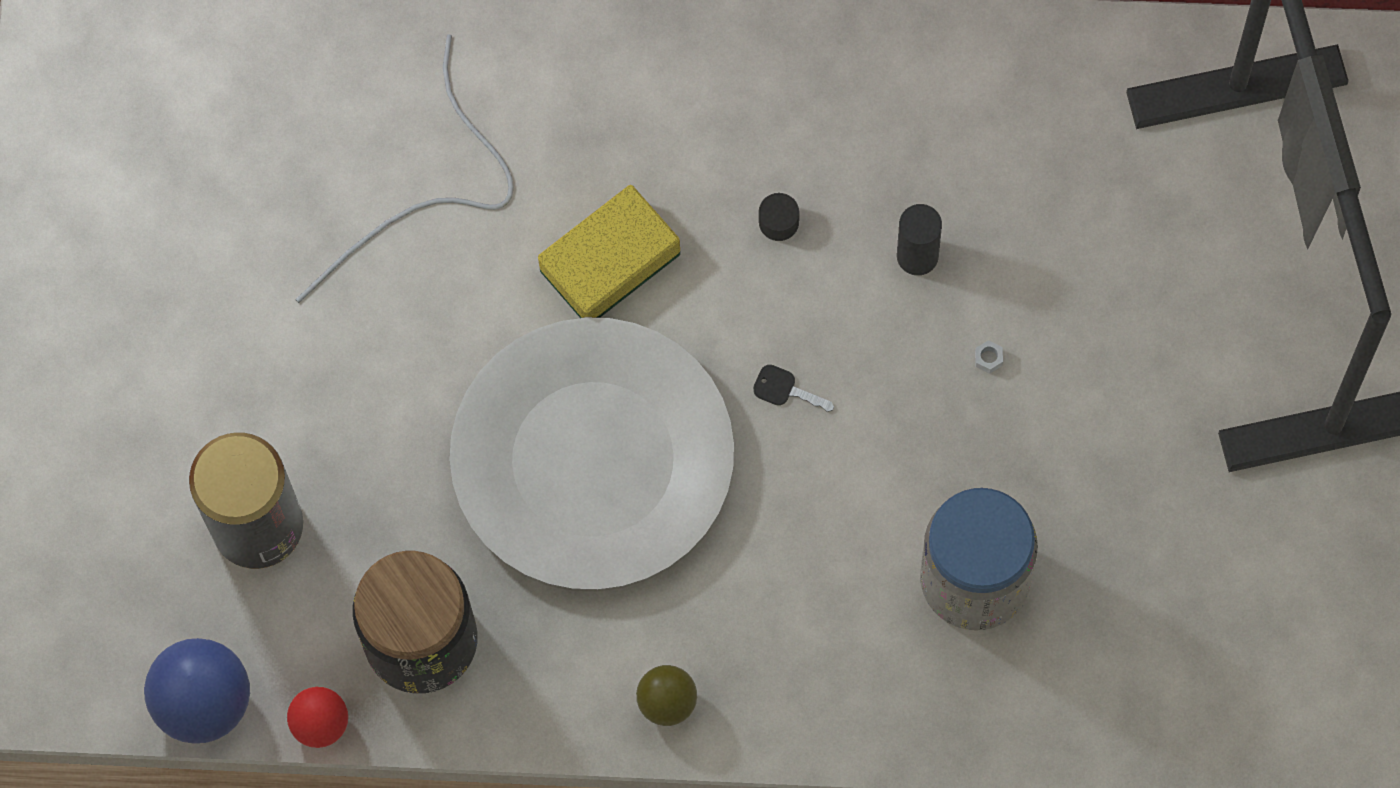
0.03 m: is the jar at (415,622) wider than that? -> Yes
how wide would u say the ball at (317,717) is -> 0.04 m
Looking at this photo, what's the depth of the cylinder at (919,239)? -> 2.88 m
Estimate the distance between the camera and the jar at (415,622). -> 2.76 m
